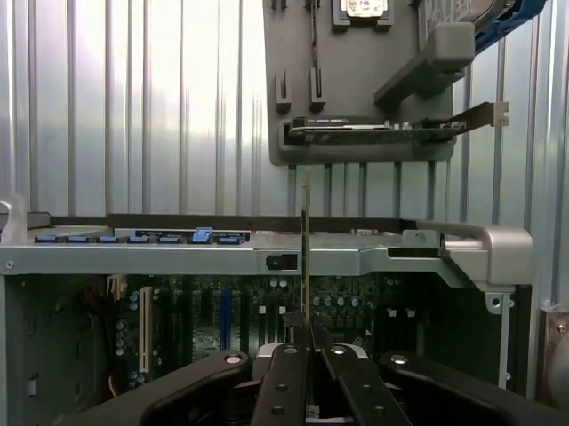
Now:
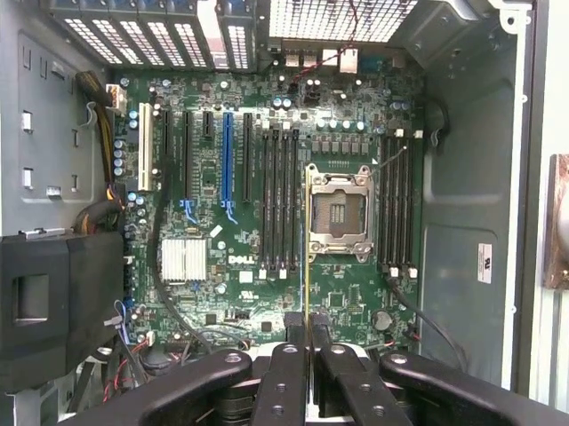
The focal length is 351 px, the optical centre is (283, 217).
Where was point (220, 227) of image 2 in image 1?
hidden
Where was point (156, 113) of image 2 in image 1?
[155, 297]
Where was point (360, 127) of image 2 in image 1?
[354, 303]
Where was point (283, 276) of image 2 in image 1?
out of view
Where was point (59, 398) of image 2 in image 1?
out of view
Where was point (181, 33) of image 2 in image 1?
hidden
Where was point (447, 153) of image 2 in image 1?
[438, 341]
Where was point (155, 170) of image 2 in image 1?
[155, 352]
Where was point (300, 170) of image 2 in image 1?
hidden
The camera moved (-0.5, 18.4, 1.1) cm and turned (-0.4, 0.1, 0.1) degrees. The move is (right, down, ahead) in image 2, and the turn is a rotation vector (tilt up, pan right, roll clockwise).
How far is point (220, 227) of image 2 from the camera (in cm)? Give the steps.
Match in image 1: hidden, so can't triangulate
Depth by eye ~ 36.5 cm
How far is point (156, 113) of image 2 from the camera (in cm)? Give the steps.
Match in image 1: (155, 297)
Lens distortion: small
Corrected for the turn = (155, 297) rotated by (0.4, -0.1, -0.1) degrees = (155, 295)
Disparity in y = 295 - 113 = 182 px
Pixels from centre = 295 - 217 = 78 px
Depth = (focal length * move down - pixels from centre * move ahead) / disparity = (351 * 18.4 - 78 * 1.1) / 182 = (6458.4 - 85.8) / 182 = 6372.6 / 182 = 35.0 cm
